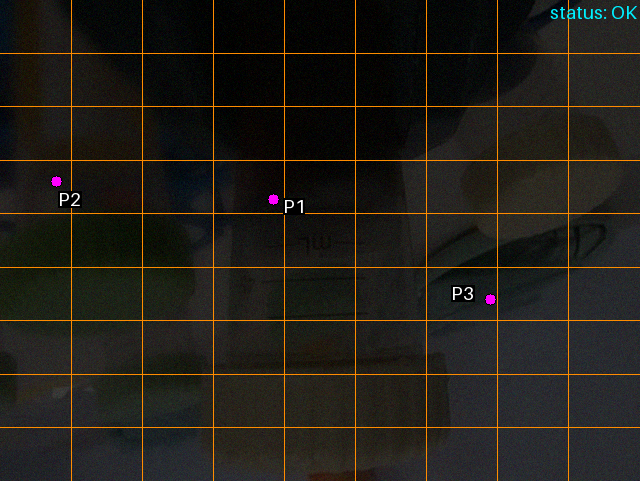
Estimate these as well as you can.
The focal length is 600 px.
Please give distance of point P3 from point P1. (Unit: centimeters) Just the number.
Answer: 44.4
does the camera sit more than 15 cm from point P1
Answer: nope
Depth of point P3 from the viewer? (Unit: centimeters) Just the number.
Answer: 49.5
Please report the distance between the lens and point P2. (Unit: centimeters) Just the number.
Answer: 11.2
